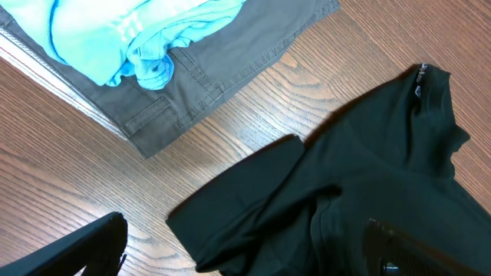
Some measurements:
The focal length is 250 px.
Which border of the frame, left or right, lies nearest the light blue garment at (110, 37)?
Left
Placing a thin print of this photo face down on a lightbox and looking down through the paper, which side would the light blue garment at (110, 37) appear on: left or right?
Right
